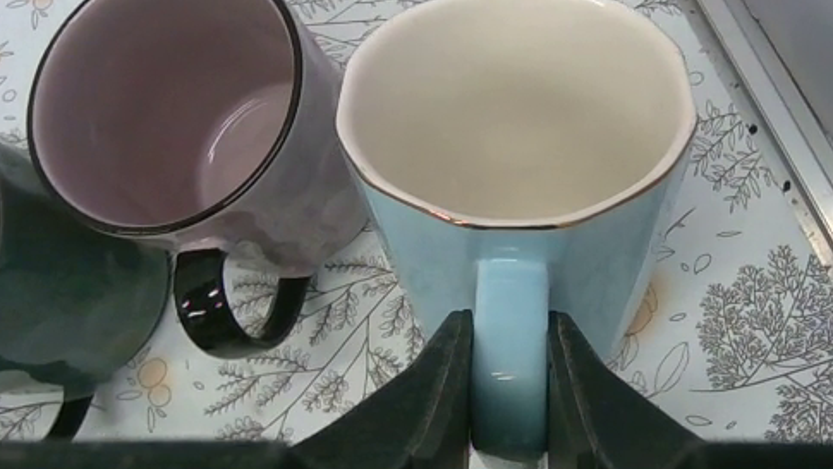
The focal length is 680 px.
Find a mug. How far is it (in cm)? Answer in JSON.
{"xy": [519, 117], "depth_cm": 17.3}
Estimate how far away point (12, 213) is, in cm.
19.9
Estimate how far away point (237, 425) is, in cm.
26.2
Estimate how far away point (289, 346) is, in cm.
26.6
